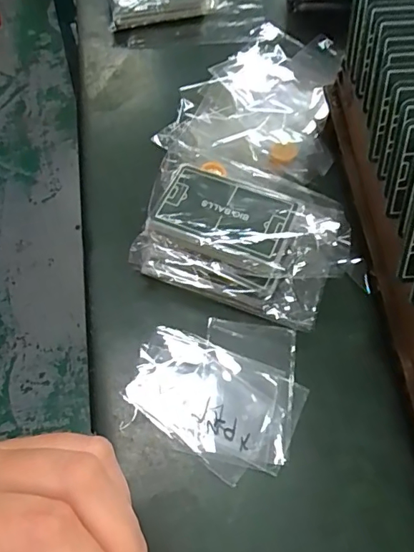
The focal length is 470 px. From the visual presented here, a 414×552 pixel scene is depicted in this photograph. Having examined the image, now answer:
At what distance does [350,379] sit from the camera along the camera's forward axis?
30.6cm

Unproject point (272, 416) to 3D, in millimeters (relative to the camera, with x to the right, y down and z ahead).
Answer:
(39, 87, 289)

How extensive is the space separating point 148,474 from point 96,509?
0.138 m

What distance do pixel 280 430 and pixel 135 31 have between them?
394 millimetres

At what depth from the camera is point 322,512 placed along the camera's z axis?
266 mm

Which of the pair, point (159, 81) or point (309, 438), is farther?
point (159, 81)

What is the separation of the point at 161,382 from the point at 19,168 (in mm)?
1297

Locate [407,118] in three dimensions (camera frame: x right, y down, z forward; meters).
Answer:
(0.104, -0.082, 0.269)

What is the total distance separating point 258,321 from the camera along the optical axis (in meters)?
0.315

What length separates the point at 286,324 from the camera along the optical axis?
0.314m

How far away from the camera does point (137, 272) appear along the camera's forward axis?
33.5 centimetres

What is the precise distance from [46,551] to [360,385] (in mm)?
230

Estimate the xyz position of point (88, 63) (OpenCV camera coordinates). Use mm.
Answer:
(-113, -195, 445)

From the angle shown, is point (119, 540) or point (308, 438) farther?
point (308, 438)

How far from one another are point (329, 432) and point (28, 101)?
1613 millimetres

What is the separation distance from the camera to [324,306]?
1.068 ft

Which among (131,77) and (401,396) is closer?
(401,396)

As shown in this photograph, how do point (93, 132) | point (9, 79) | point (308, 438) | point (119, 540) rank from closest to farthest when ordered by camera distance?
point (119, 540) < point (308, 438) < point (93, 132) < point (9, 79)

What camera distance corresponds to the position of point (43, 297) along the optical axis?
1163mm

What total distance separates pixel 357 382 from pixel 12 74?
68.24 inches

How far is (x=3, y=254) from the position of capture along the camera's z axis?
3.994ft

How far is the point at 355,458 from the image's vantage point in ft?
0.920

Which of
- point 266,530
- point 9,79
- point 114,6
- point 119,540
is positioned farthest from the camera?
point 9,79
